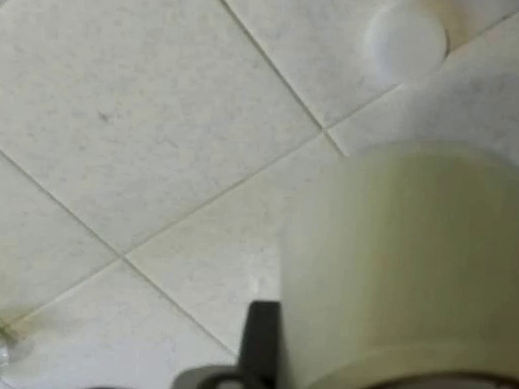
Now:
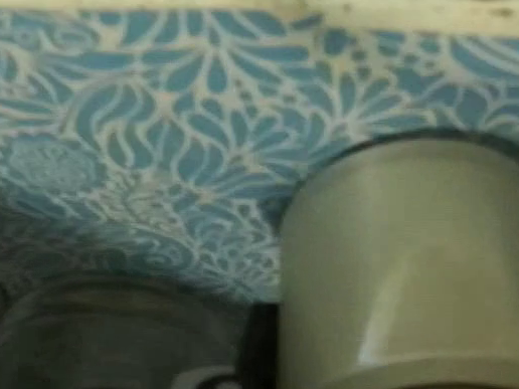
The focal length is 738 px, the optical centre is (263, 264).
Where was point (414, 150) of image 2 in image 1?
moved
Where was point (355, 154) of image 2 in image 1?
moved
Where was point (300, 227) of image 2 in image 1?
moved
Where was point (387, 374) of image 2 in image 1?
moved
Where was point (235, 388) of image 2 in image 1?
on the gripper
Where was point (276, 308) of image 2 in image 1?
on the gripper
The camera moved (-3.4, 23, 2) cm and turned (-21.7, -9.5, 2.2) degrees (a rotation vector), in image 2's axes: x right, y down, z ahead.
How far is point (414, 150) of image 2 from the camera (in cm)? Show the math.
In image 1: it moved, so can't triangulate
Estimated depth: about 14.1 cm
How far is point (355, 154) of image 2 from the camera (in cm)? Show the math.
In image 1: it moved, so can't triangulate
Estimated depth: about 14.7 cm
